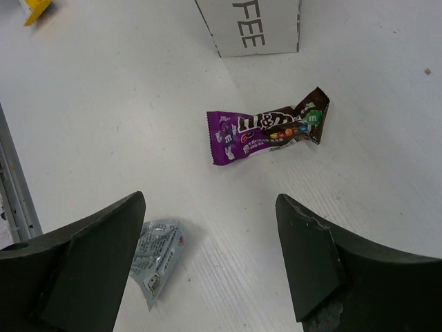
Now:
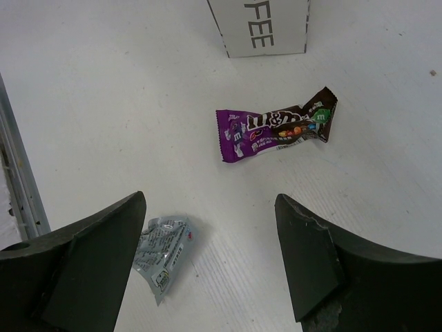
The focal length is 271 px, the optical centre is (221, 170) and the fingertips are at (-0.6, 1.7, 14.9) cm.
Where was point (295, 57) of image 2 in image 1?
[287, 56]
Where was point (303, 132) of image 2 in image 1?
[295, 133]
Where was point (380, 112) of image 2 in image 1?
[373, 112]
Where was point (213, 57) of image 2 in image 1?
[205, 57]
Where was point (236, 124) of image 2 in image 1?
[227, 126]
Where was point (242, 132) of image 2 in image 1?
[232, 134]
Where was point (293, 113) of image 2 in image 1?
[285, 114]
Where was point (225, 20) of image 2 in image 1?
[214, 20]
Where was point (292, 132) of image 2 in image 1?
[283, 134]
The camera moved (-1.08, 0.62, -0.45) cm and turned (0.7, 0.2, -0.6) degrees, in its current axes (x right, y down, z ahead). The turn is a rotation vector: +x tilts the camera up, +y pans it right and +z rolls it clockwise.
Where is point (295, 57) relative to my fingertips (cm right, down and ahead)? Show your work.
Match in image 1: (287, 56)
Lens distortion: small
Corrected for the turn = (287, 56) rotated by (-0.7, -0.2, 0.6) degrees = (287, 61)
Disparity in x = 287 - 295 = -8 px, too small to triangulate
Depth by eye ~ 31.9 cm
Right of the camera = (x - centre x) * depth / focal length = (295 - 221) * 31.9 / 271 = 8.7 cm
Down from the camera = (y - centre y) * depth / focal length = (57 - 170) * 31.9 / 271 = -13.3 cm
From the fingertips = (right, down, depth) - fingertips = (8.7, -13.3, 31.9) - (-0.6, 1.7, 14.9) = (9.3, -15.0, 17.0) cm
Between the fingers? no
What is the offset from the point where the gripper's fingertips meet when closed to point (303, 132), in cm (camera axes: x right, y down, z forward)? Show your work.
Match in image 1: (295, 133)
Lens distortion: small
Corrected for the turn = (295, 133) rotated by (-0.7, -0.2, 0.6) degrees = (294, 137)
Disparity in x = 294 - 303 = -9 px, too small to triangulate
Depth by eye ~ 27.1 cm
Right of the camera = (x - centre x) * depth / focal length = (303 - 221) * 27.1 / 271 = 8.2 cm
Down from the camera = (y - centre y) * depth / focal length = (132 - 170) * 27.1 / 271 = -3.8 cm
From the fingertips = (right, down, depth) - fingertips = (8.2, -3.8, 27.1) - (-0.6, 1.7, 14.9) = (8.8, -5.5, 12.2) cm
Between the fingers? no
